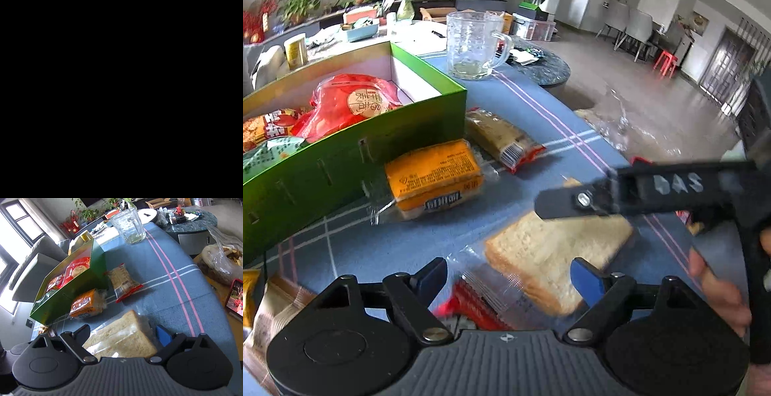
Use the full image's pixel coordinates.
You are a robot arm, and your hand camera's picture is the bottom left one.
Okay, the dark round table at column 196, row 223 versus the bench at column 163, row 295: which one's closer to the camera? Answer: The bench is closer to the camera.
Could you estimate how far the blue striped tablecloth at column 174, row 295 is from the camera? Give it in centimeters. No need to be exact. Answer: The depth is 16 centimeters.
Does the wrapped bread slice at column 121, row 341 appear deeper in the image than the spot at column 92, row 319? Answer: nope
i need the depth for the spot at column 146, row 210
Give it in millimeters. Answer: Depth: 784 millimeters.
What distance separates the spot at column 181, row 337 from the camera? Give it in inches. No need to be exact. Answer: Somewhere near 3 inches.
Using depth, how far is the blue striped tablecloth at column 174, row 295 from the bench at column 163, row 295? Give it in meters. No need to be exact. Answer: Just about 0.02 meters.
